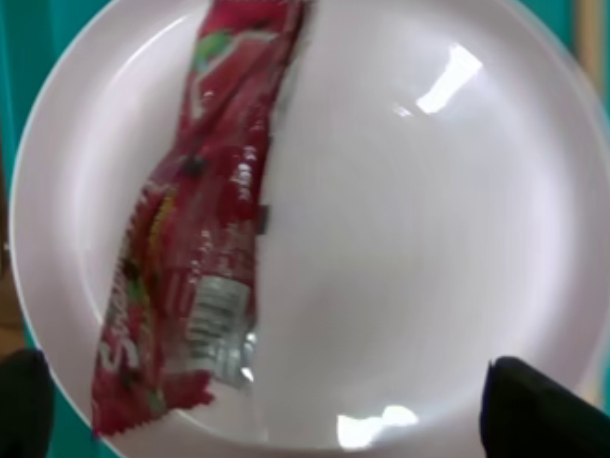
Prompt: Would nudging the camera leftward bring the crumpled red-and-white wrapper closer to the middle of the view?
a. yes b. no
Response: a.

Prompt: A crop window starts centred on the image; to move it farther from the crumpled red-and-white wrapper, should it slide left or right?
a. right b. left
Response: a.

